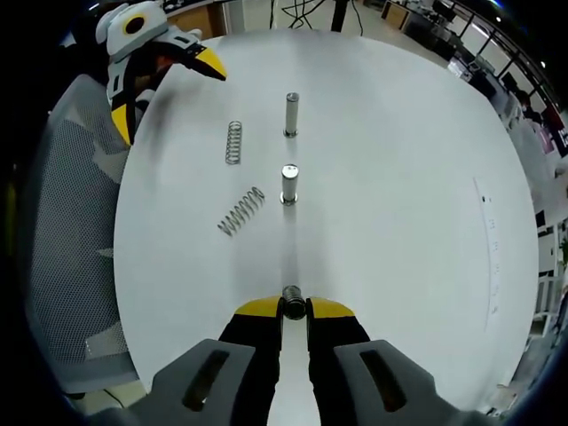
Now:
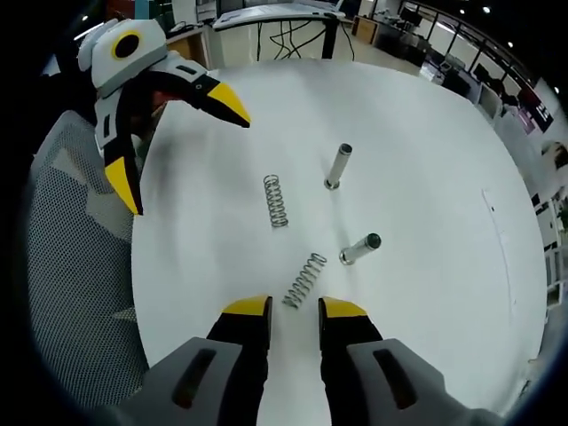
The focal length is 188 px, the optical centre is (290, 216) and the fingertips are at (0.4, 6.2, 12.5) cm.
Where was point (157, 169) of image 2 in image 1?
[157, 115]
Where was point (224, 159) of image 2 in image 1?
[208, 108]
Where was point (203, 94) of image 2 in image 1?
[192, 57]
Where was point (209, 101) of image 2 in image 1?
[197, 62]
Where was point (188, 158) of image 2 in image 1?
[183, 107]
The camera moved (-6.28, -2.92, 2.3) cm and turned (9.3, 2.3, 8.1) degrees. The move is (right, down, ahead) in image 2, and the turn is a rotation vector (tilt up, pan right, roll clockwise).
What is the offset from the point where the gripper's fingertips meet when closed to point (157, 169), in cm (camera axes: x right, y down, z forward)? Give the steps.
Same point in image 1: (157, 115)
Lens distortion: too large to triangulate
Estimated depth ≈ 20.3 cm
Right of the camera ≈ -18.1 cm
Down from the camera ≈ -6.4 cm
From the fingertips = (right, down, depth) − fingertips = (-18.1, -6.4, 20.3) − (0.4, 6.2, 12.5) = (-18.5, -12.6, 7.8) cm
Between the fingers? no
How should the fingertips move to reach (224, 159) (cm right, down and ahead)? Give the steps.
Same point in image 1: (208, 108)
Lens distortion: too large to triangulate
Estimated depth ≈ 20.9 cm
Right of the camera ≈ -8.0 cm
Down from the camera ≈ -6.9 cm
From the fingertips = (right, down, depth) − fingertips = (-8.0, -6.9, 20.9) − (0.4, 6.2, 12.5) = (-8.4, -13.1, 8.4) cm
Between the fingers? no
